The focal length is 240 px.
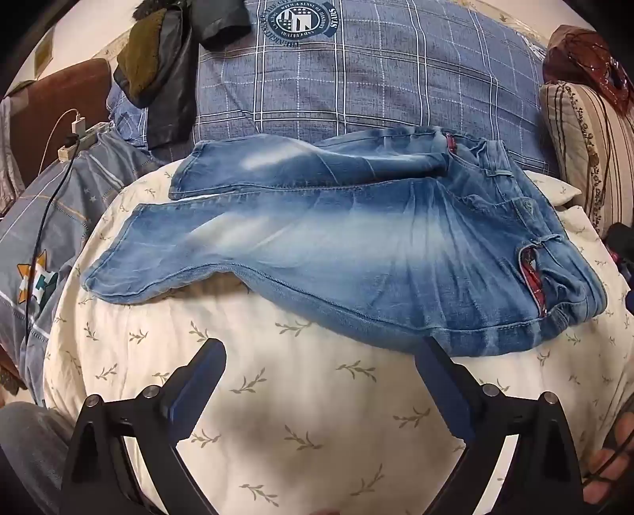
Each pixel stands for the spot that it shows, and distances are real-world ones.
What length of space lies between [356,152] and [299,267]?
26.9 centimetres

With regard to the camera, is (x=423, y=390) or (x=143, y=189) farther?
(x=143, y=189)

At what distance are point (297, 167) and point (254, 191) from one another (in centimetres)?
7.0

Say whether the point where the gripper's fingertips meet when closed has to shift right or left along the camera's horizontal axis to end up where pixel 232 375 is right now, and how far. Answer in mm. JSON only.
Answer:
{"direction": "left", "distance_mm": 60}

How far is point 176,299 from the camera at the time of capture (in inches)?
7.61

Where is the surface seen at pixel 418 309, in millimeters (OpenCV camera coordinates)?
(72, 29, 166)

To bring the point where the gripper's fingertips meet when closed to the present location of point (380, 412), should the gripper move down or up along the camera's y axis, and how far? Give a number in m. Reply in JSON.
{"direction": "down", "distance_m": 0.057}

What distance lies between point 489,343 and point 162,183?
50.0 centimetres

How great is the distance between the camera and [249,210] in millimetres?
259

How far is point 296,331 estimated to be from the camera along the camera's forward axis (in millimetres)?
175

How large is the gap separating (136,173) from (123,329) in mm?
411

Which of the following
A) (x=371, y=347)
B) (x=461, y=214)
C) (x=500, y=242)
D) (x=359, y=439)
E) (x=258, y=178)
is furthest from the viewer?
(x=258, y=178)

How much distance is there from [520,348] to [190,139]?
2.000ft

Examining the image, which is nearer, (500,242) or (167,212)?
(500,242)

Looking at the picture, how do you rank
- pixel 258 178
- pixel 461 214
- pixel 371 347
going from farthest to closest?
pixel 258 178
pixel 461 214
pixel 371 347

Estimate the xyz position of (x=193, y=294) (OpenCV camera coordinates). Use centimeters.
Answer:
(-11.1, 2.2, 19.7)

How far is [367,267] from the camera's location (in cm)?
19.7

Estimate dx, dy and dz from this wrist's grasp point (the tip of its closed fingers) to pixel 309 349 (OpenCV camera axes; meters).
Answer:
(-0.007, 0.021, 0.036)

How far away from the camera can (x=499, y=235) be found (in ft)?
0.686

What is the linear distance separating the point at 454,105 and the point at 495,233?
12.03 inches

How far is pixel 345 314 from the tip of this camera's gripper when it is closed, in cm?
4.1

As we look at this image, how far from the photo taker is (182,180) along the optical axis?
0.331 m

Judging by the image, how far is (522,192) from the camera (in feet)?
0.865

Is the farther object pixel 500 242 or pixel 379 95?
pixel 379 95

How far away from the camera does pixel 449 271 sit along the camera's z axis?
0.606 ft

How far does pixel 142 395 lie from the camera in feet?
0.200

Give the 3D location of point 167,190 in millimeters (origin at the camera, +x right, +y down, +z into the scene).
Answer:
(-261, -136, 348)
